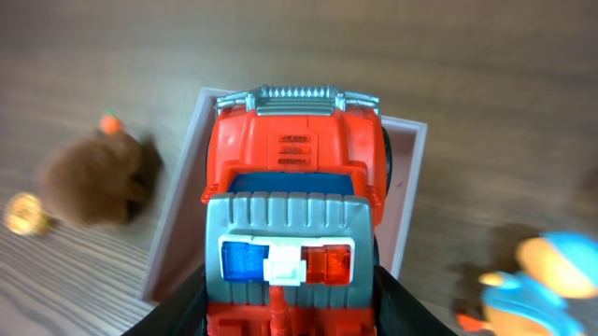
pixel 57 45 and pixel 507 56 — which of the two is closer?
pixel 507 56

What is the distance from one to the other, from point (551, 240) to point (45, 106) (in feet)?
2.05

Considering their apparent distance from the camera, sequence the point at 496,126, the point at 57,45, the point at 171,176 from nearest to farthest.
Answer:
the point at 496,126 < the point at 171,176 < the point at 57,45

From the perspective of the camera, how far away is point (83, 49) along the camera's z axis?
0.45 m

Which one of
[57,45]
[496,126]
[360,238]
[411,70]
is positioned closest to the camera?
[360,238]

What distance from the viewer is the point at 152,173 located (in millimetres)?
375

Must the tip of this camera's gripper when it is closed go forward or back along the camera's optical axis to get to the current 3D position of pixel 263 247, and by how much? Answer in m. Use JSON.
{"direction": "back", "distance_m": 0.024}

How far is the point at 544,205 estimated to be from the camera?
272mm

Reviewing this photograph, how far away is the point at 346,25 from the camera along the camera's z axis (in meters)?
0.36

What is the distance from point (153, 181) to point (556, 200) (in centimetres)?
42.3

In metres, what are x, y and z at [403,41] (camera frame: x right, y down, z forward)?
(0.119, -0.140, 0.337)

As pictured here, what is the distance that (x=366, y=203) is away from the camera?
0.07 m

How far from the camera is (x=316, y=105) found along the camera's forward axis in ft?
0.29

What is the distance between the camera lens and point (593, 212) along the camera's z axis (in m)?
0.26

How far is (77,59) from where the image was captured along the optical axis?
0.45 m

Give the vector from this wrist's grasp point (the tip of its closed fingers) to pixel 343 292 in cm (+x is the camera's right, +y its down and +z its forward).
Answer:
(1.1, -0.5, -2.2)

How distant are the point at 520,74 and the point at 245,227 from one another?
0.35 meters

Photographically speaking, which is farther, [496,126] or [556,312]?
[496,126]

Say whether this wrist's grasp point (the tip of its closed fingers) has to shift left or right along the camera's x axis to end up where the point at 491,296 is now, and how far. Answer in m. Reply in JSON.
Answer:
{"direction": "right", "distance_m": 0.158}

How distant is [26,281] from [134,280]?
16.0 centimetres

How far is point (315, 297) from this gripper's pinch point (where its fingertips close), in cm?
2.3

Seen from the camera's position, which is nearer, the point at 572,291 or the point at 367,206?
the point at 367,206

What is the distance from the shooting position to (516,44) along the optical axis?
1.010 ft

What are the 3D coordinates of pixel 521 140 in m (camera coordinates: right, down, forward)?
(0.216, -0.025, 0.288)

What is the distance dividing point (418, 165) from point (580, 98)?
0.20 m

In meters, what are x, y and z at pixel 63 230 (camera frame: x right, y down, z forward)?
(-0.302, 0.082, 0.388)

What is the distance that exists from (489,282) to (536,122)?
0.528 feet
